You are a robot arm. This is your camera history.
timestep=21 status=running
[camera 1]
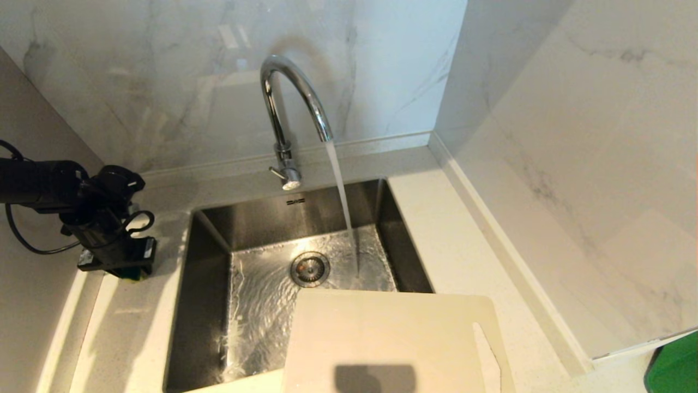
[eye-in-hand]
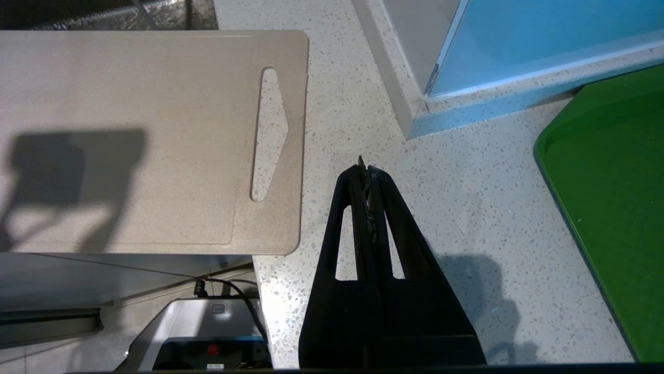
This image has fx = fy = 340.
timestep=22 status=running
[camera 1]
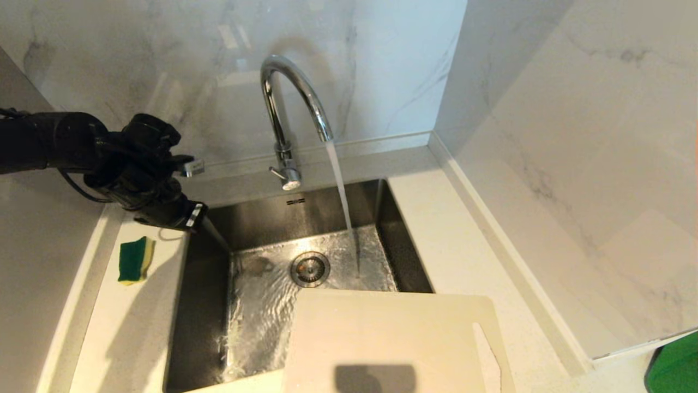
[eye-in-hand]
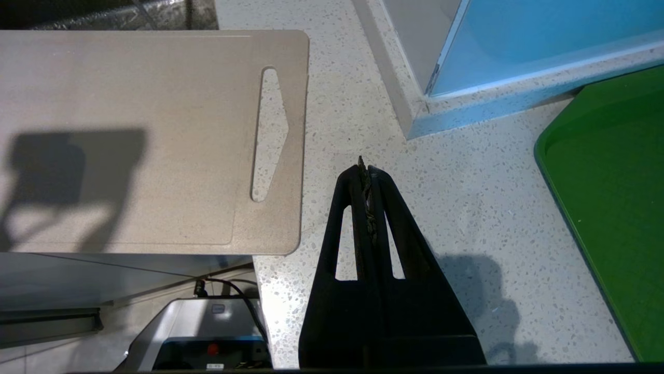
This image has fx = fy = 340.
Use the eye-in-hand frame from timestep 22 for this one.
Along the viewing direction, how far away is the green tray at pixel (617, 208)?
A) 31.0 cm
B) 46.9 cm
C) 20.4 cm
A)

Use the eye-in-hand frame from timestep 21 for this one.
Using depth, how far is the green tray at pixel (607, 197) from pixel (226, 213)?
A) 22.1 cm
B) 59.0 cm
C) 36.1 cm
C)

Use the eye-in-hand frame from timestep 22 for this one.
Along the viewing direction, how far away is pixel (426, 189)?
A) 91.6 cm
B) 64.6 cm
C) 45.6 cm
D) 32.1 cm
D)

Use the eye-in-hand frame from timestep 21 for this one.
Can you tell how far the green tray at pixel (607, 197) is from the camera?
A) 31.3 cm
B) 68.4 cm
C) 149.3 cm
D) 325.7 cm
A)

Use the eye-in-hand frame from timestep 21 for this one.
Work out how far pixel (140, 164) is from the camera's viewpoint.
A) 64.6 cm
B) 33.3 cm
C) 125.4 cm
B)

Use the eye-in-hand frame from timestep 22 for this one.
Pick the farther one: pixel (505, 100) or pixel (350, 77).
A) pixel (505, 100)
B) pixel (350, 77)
B)

